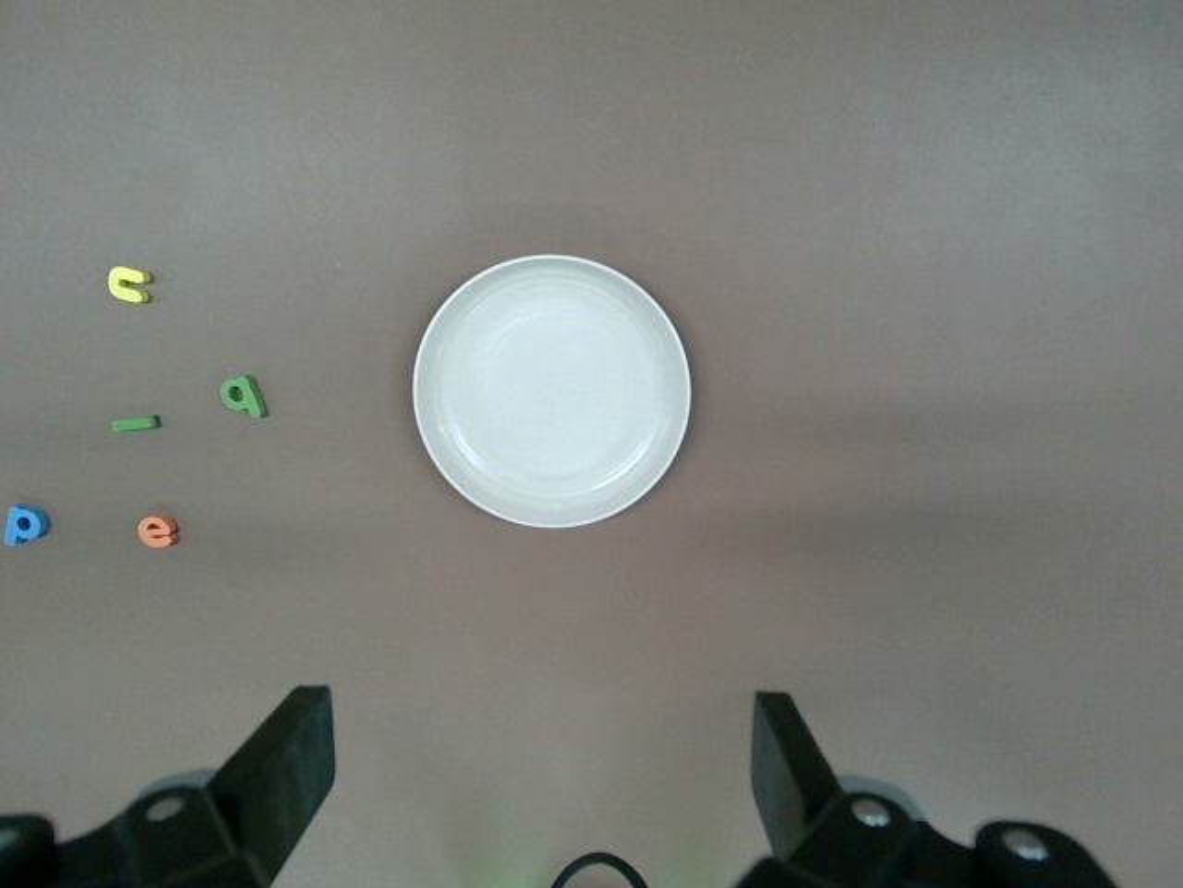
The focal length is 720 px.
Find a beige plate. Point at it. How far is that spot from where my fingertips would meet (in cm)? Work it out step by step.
Where the fingertips would meet: at (549, 707), depth: about 16.4 cm
Beige plate: at (551, 393), depth: about 53.4 cm
Ahead = object depth - fingertip depth = 53.4 - 16.4 = 37.0 cm
Right of the fingertips: about -2.2 cm
Down from the fingertips: about -10.0 cm
Straight-line distance = sqrt(ahead^2 + right^2 + down^2) = sqrt(37.0^2 + (-2.2)^2 + (-10.0)^2) = 38.4 cm
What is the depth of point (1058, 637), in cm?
58.6
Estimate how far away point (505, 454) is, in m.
0.54
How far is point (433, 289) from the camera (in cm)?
51.8
